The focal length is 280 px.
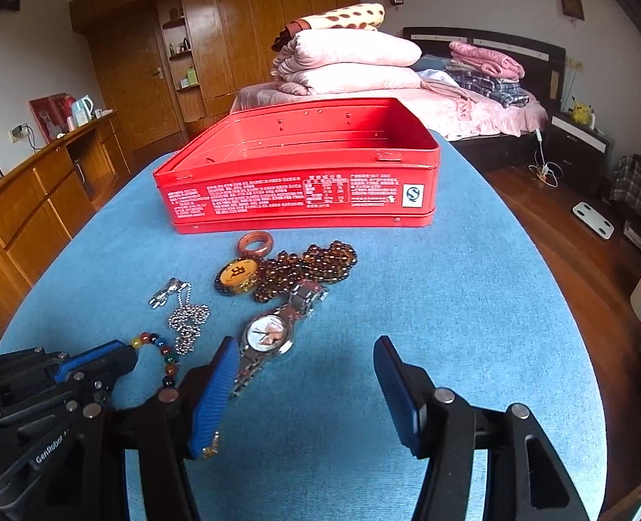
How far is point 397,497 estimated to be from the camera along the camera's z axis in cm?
8.4

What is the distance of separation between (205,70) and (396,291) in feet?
11.429

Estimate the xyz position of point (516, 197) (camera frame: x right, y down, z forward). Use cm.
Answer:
(106.4, -35.2, 120.1)

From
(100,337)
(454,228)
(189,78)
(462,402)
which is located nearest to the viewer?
(462,402)

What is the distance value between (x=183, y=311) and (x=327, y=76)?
1164mm

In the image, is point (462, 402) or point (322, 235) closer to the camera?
point (462, 402)

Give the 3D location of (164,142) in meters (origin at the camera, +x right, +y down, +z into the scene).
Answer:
(-1.958, -1.537, 2.914)

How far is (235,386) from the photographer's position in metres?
0.126

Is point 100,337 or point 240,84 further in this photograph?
point 240,84

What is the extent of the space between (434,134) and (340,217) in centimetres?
33.4

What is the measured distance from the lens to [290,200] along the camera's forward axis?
21.5 cm

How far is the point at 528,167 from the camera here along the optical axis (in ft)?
4.873

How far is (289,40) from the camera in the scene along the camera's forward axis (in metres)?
0.927

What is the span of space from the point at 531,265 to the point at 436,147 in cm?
12.0

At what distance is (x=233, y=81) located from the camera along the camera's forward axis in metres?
2.691

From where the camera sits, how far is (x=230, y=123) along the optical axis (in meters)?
0.359

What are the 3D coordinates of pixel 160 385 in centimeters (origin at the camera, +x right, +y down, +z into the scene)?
(-9.5, 7.4, 13.3)

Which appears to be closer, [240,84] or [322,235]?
[322,235]

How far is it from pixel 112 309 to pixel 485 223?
0.336 m

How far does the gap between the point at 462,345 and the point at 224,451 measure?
13.9cm

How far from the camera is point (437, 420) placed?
0.065 metres

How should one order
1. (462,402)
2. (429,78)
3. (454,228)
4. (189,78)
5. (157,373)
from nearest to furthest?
1. (462,402)
2. (157,373)
3. (454,228)
4. (429,78)
5. (189,78)

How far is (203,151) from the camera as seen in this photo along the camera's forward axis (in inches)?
11.60
